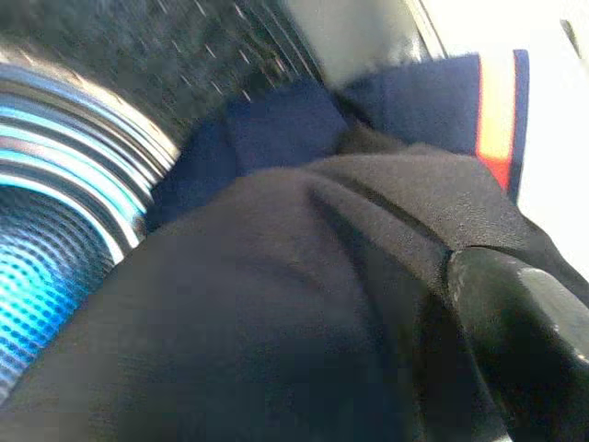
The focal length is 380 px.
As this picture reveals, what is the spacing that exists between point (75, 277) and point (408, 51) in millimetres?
520

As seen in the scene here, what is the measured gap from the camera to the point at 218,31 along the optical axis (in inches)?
15.51

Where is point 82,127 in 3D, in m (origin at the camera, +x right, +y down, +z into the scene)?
(-0.299, -0.131, 0.511)

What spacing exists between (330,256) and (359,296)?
0.045ft

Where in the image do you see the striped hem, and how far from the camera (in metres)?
(496, 101), 0.162 metres

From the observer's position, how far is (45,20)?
40.6cm

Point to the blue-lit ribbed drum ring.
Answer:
(56,212)

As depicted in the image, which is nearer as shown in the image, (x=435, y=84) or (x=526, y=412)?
(x=526, y=412)

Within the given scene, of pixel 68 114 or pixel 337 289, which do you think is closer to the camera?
pixel 337 289

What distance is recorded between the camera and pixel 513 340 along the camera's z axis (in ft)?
0.218

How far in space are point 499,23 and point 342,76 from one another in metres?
0.099

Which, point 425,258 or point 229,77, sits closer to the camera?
point 425,258

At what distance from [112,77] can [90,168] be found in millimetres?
133

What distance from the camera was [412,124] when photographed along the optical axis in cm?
18.3

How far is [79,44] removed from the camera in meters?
0.434

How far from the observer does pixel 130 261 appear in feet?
0.342

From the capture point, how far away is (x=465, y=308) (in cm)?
8.2

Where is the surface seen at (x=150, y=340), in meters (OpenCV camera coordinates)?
(-0.034, 0.028, 0.086)

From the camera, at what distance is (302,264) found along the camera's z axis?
10.3 cm
